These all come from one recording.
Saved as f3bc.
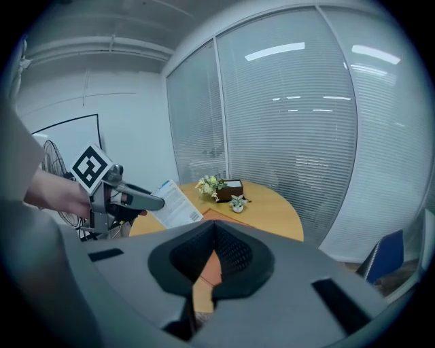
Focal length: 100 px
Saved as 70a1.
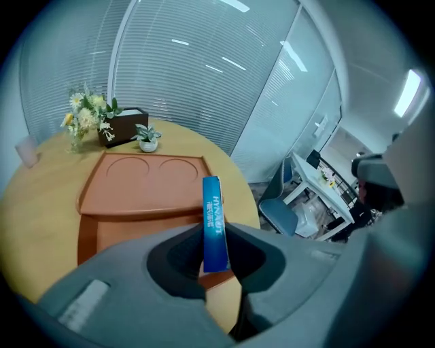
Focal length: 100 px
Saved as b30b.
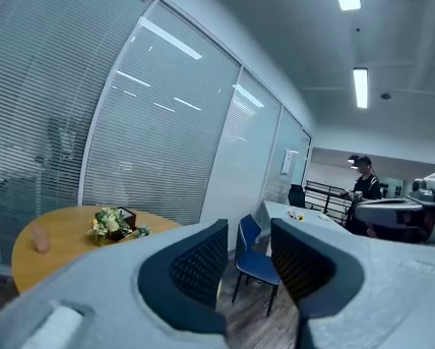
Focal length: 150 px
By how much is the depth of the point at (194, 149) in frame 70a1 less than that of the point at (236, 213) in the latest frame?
1.692 metres
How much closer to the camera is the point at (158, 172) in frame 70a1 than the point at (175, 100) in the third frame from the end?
1.130 metres
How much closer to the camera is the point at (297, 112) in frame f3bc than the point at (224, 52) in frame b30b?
0.736 metres
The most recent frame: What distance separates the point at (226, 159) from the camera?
1.751 metres
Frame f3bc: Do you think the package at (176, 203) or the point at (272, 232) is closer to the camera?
The package at (176, 203)
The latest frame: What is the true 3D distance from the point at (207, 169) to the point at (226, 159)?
0.261 metres
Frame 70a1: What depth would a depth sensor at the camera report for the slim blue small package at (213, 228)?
0.098 metres
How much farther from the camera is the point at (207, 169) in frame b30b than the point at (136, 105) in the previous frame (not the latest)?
1.116 metres
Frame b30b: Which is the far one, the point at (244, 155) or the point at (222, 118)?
The point at (244, 155)
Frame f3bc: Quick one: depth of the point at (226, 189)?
0.660 metres
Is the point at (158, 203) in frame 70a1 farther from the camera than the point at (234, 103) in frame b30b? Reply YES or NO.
NO
